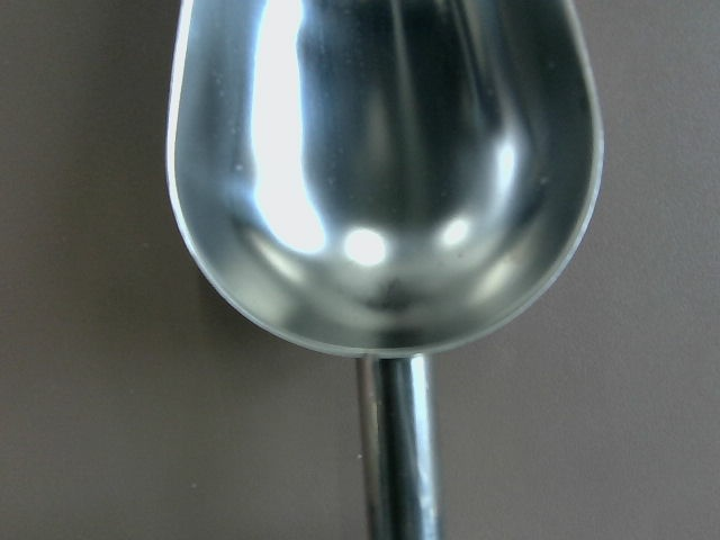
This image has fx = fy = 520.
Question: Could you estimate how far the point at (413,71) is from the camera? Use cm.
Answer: 14.0 centimeters.

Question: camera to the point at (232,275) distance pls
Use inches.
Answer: 5.0 inches.

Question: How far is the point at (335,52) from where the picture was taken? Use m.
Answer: 0.140 meters.

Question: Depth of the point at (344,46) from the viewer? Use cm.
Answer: 14.0 centimeters.

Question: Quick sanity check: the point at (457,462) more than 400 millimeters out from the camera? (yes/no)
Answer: No.

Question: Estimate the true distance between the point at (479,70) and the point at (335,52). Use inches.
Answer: 1.5 inches.

